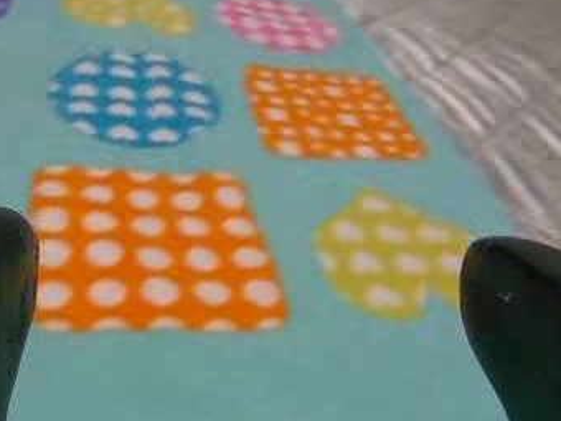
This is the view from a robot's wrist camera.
How far off is the point at x=405, y=218 from whoever took this picture? about 47.6cm
Check if the point at x=225, y=37 is closer to camera than the point at x=68, y=152. no
How far is the point at x=68, y=152 located from the point at x=225, y=37? about 26.0cm
Of the point at x=248, y=256 and the point at x=70, y=86, which is a longer way from the camera? the point at x=70, y=86
Is the point at x=329, y=231 less than 73cm away from where the picture was taken? yes
At what distance from the camera does the point at x=258, y=264 appear? about 39.8cm
